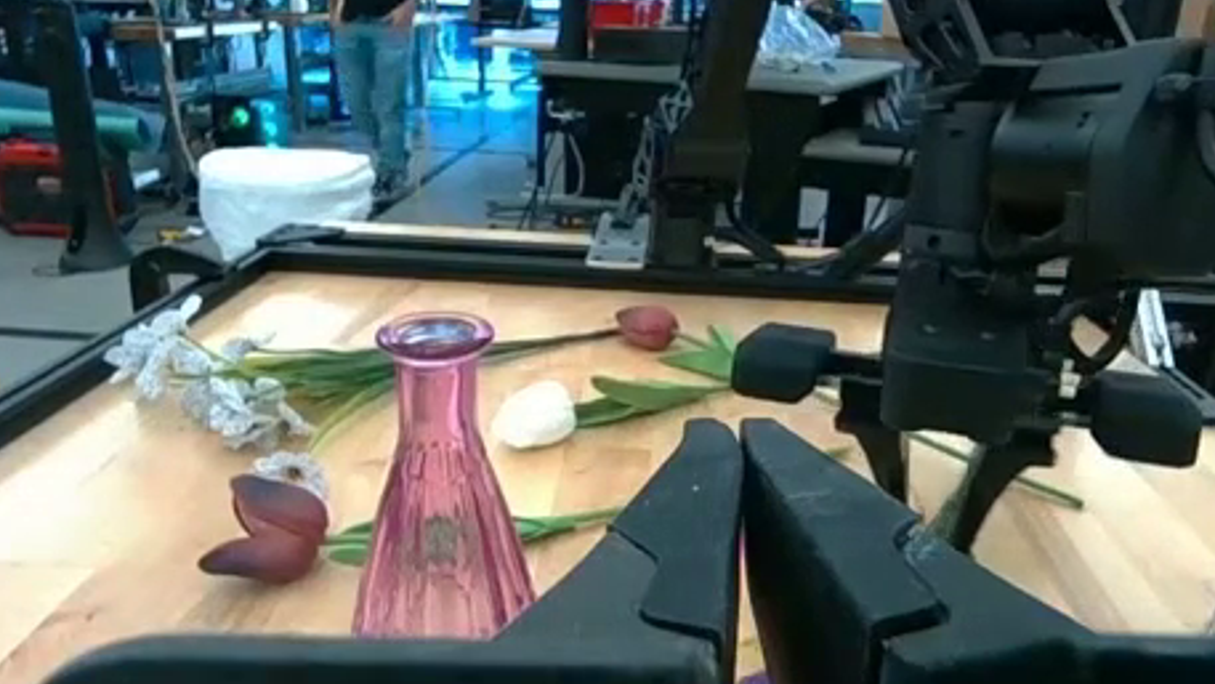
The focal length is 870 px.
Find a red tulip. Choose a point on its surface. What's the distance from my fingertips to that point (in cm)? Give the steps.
Where the fingertips would meet: at (735, 475), depth: about 11.0 cm
Red tulip: at (280, 512), depth: about 36.5 cm
Forward = object depth - fingertip depth = 36.5 - 11.0 = 25.5 cm
Right of the fingertips: about -17.0 cm
Down from the fingertips: about 6.1 cm
Straight-line distance = sqrt(forward^2 + right^2 + down^2) = sqrt(25.5^2 + (-17.0)^2 + 6.1^2) = 31.2 cm
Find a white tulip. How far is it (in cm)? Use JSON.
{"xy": [533, 421], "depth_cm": 47.8}
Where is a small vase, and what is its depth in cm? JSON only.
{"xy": [445, 584], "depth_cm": 24.1}
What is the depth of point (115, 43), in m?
4.19
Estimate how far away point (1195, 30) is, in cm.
238.6
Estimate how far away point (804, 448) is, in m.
0.09
